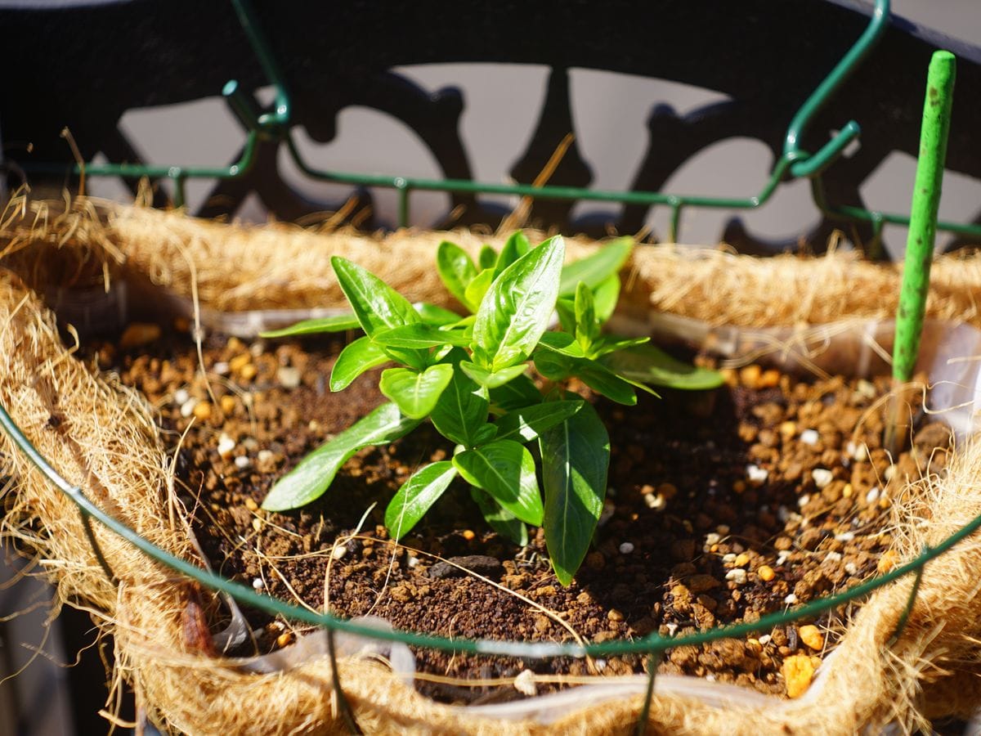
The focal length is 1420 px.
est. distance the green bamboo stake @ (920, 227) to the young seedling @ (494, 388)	137 mm
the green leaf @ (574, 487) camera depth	402 mm
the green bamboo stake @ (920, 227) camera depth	429 mm
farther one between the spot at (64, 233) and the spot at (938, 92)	The spot at (64, 233)
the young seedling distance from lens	426 mm
